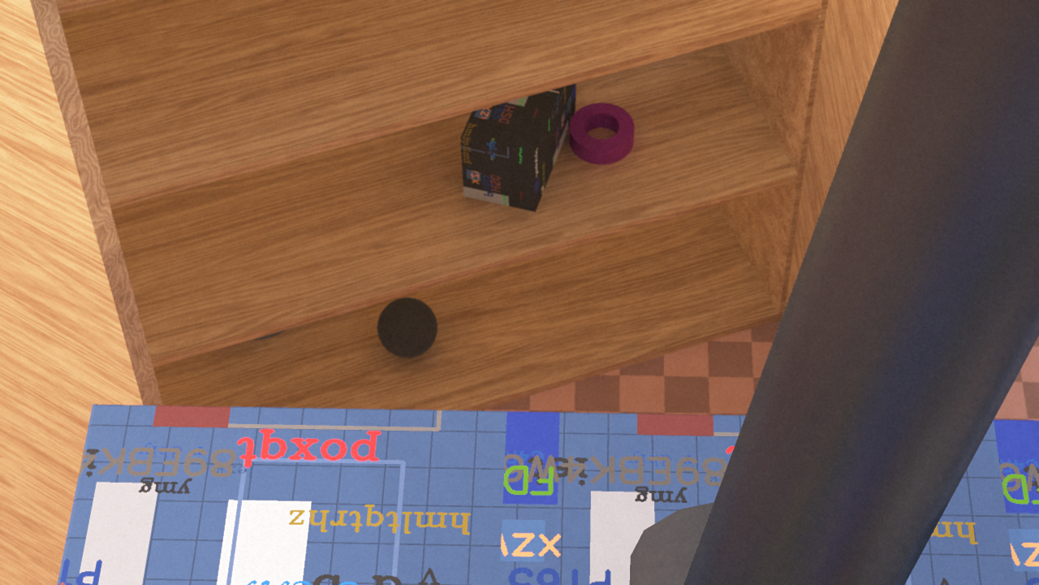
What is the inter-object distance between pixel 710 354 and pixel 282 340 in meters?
0.416

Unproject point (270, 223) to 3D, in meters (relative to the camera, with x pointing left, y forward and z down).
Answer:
(0.220, 1.804, -0.062)

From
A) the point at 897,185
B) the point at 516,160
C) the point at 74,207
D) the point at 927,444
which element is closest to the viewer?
the point at 897,185

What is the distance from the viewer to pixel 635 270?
2028 millimetres

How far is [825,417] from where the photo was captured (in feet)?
1.722

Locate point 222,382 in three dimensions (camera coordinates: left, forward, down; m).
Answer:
(0.284, 1.951, 0.086)

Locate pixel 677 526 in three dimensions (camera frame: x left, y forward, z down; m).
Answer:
(-0.053, 0.686, 0.079)

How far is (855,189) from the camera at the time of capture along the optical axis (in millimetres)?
475

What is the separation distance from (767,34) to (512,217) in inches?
10.94

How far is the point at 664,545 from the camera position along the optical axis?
68.8 cm

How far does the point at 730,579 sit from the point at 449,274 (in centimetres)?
117.3

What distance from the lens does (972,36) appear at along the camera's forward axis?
1.373 feet

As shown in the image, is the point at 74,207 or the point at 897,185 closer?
the point at 897,185

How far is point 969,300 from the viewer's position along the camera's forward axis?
47.4 centimetres

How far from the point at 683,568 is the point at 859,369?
0.612 ft

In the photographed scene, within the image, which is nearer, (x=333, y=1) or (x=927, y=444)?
(x=927, y=444)

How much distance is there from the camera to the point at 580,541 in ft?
2.906

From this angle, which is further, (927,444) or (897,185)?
(927,444)

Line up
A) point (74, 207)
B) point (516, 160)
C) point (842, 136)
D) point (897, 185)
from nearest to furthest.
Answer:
point (897, 185), point (74, 207), point (842, 136), point (516, 160)

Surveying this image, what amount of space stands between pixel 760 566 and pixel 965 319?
13.3 cm

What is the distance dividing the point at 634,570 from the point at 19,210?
19.85 inches

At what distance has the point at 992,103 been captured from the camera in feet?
1.401

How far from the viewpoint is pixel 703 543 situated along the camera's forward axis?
0.622 m
